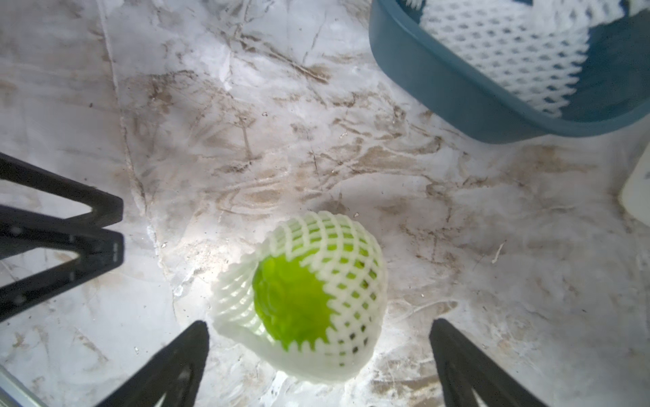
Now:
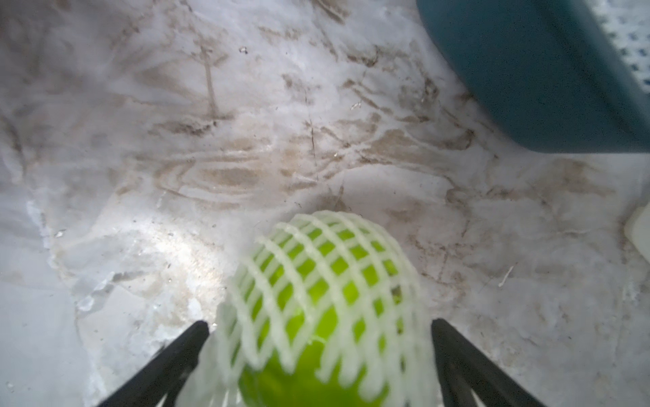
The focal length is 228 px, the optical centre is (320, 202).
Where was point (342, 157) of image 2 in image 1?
[338, 172]
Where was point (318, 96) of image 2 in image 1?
[316, 133]
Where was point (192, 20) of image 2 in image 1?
[233, 103]
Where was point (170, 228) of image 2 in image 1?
[226, 235]
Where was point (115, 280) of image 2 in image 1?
[195, 273]
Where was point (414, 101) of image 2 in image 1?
[387, 124]
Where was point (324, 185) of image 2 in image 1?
[327, 193]
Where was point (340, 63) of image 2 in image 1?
[328, 109]
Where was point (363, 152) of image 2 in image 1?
[353, 166]
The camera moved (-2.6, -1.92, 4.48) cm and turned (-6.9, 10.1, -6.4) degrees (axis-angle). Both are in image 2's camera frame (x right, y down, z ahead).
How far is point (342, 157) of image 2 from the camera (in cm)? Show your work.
Same point in image 1: (338, 172)
Lens distortion: small
Without the rotation = (338, 172) rotated by (6.9, -10.1, 6.4) degrees = (303, 143)
Shift in x = 303 − 342 = -39 px
Pixels from centre = 303 − 320 = -17 px
Depth = (focal length × move right − pixels from centre × move ahead) ÷ shift = (228 × (-2.6) − (-17) × 4.48) ÷ (-39) = (-592.8 − (-76.16)) ÷ (-39) = -516.64 ÷ (-39) = 13.2 cm
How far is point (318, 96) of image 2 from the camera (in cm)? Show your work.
Same point in image 1: (316, 133)
Lens distortion: small, but non-square pixels can throw off triangulation
Depth ≈ 12.4 cm
